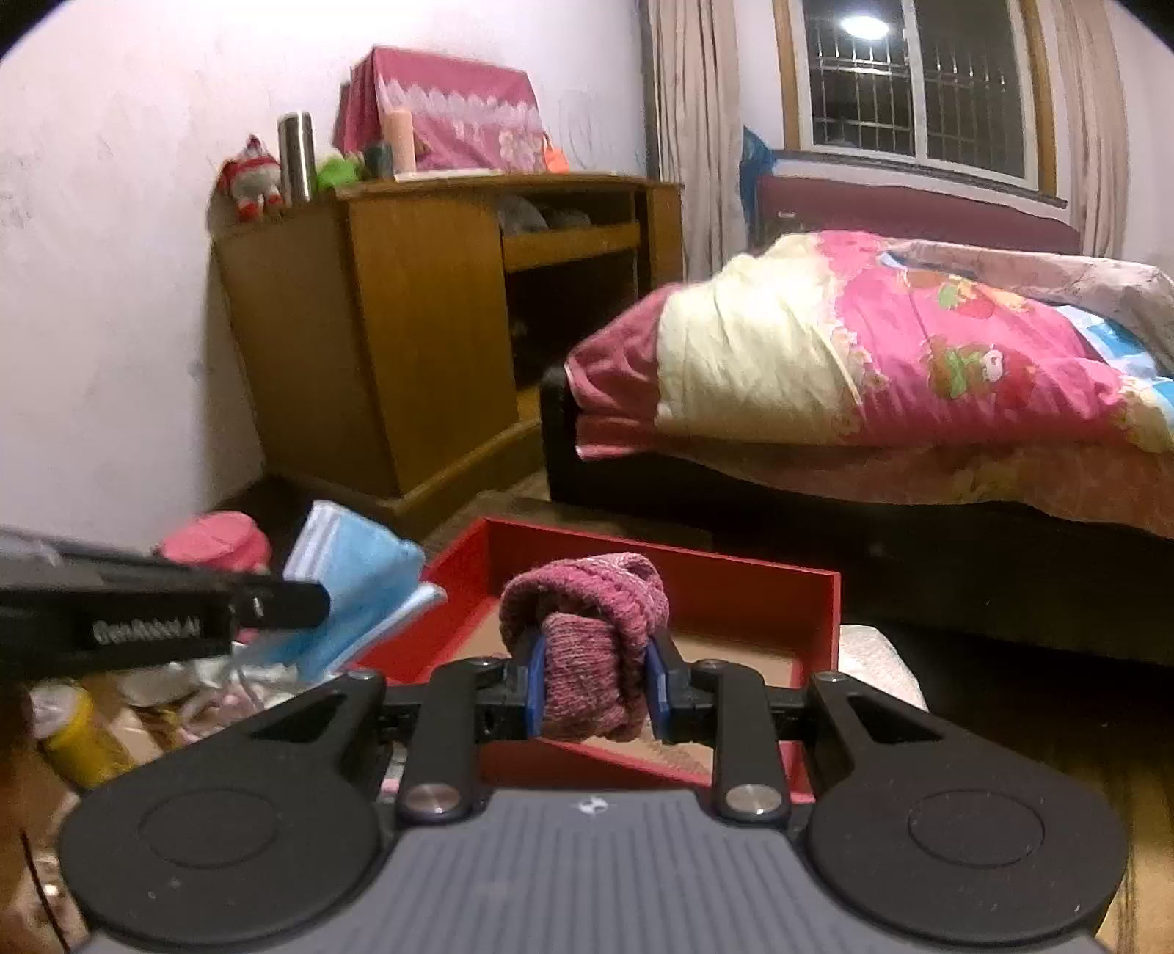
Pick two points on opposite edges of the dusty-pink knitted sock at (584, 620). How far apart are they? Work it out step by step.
Actual size ≈ 4.4 cm
Opposite edges: (579, 559), (595, 734)
Size in pixels = √((595 − 579)² + (734 − 559)²) = 176 px
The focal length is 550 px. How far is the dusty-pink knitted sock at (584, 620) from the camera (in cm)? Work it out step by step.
Distance from the camera = focal length × actual size / size in pixels = 550 × 4.4 / 176 = 13.8 cm
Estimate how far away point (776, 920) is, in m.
0.037
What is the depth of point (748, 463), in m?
0.488
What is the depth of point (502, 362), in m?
1.017
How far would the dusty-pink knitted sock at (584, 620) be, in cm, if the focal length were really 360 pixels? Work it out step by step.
Distance from the camera = focal length × actual size / size in pixels = 360 × 4.4 / 176 = 9.0 cm
